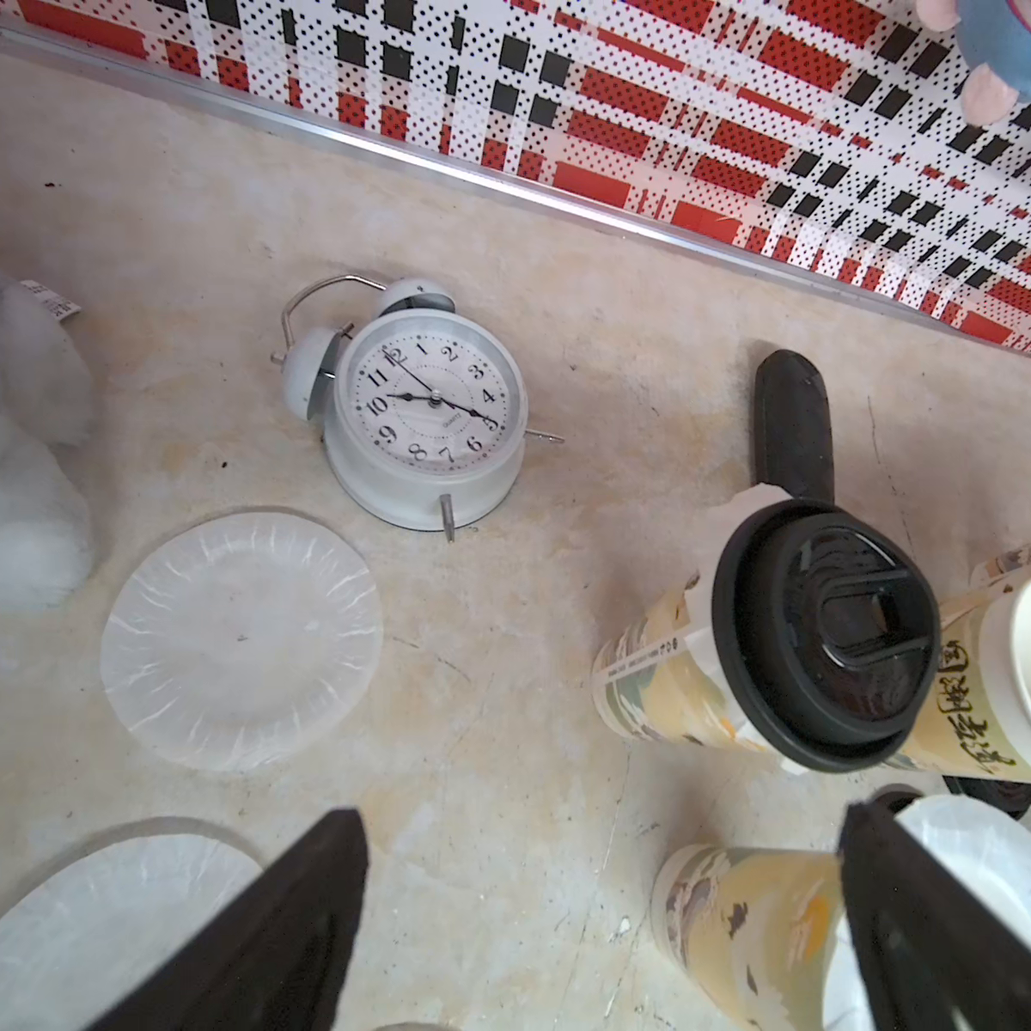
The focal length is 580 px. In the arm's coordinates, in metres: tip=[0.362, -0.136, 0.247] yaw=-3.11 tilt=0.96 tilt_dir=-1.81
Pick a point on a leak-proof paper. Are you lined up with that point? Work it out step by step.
Leak-proof paper: at (1001, 875)
Where the gripper would land, going straight down: (436, 811)
Gap right in the picture ~ 0.167 m
Gap up in the picture ~ -0.017 m
Picture right, in the arm's axes = (cos(yaw), sin(yaw)) = (cos(-3.11), sin(-3.11)) = (-1.000, -0.032)
Picture up, in the arm's axes = (-sin(yaw), cos(yaw)) = (0.032, -1.000)
Move = gap right * picture right + gap up * picture up = 0.167 * (-1.000, -0.032) + (-0.017) * (0.032, -1.000) = (-0.168, 0.012) m
Goal = tip + move = (0.362, -0.136) + (-0.168, 0.012) = (0.194, -0.124) m
Distance to move = sqrt((-0.168)**2 + 0.012**2) = 0.168 m
Lined up (within 0.02 m)? 0.168 >= 0.02, so no
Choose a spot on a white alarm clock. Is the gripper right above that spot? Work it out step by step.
White alarm clock: at (430, 418)
Where the gripper would land, going straight down: (436, 811)
Gap right in the picture ~ -0.031 m
Gap up in the picture ~ 0.184 m
Picture right, in the arm's axes = (cos(yaw), sin(yaw)) = (cos(-3.11), sin(-3.11)) = (-1.000, -0.032)
Picture up, in the arm's axes = (-sin(yaw), cos(yaw)) = (0.032, -1.000)
Move = gap right * picture right + gap up * picture up = -0.031 * (-1.000, -0.032) + 0.184 * (0.032, -1.000) = (0.037, -0.183) m
Goal = tip + move = (0.362, -0.136) + (0.037, -0.183) = (0.399, -0.319) m
Distance to move = sqrt(0.037**2 + (-0.183)**2) = 0.187 m
Lined up (within 0.02 m)? 0.187 >= 0.02, so no
